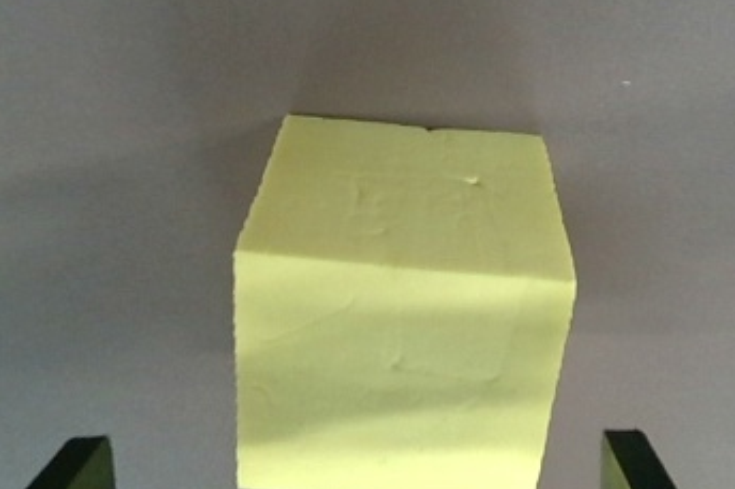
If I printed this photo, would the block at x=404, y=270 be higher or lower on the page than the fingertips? higher
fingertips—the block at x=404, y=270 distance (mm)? around 41 millimetres
